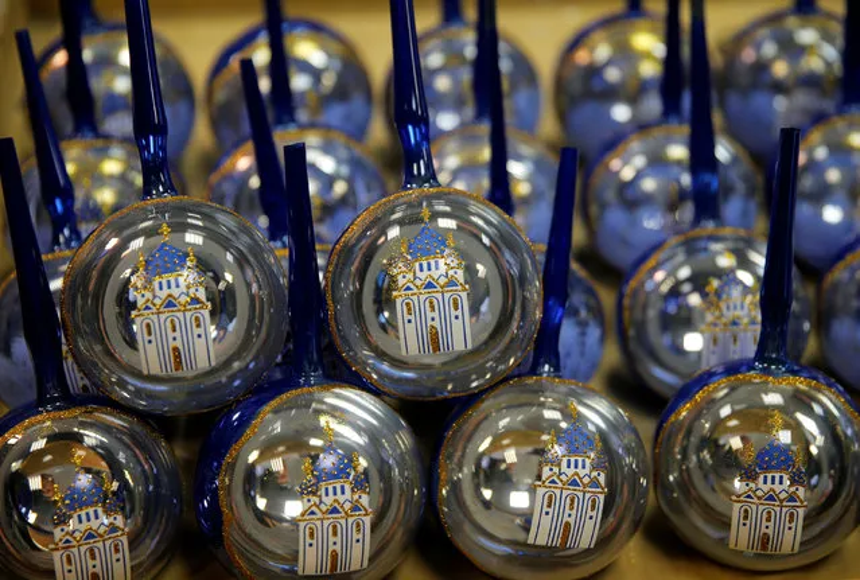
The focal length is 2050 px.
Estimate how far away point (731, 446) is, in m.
0.745
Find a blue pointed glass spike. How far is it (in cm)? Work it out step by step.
Pixel: (303, 272)
Edge pixels: (298, 143), (308, 385)
Apparent size = sqrt((308 - 298)^2 + (385 - 143)^2) = 242 px
True size: about 8.8 cm
Distance = focal length * true size / apparent size = 2050 * 8.8 / 242 = 74.5 cm
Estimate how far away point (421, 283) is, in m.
0.722
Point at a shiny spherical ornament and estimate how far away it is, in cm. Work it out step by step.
Pixel: (205, 307)
Edge pixels: (62, 310), (285, 302)
Apparent size = sqrt((285 - 62)^2 + (310 - 302)^2) = 223 px
True size: about 7.9 cm
Distance = focal length * true size / apparent size = 2050 * 7.9 / 223 = 72.6 cm
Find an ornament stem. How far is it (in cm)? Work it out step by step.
Pixel: (779, 253)
Edge pixels: (771, 364), (790, 129)
Apparent size = sqrt((790 - 771)^2 + (364 - 129)^2) = 236 px
True size: about 8.7 cm
Distance = focal length * true size / apparent size = 2050 * 8.7 / 236 = 75.6 cm
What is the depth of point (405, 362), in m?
0.729
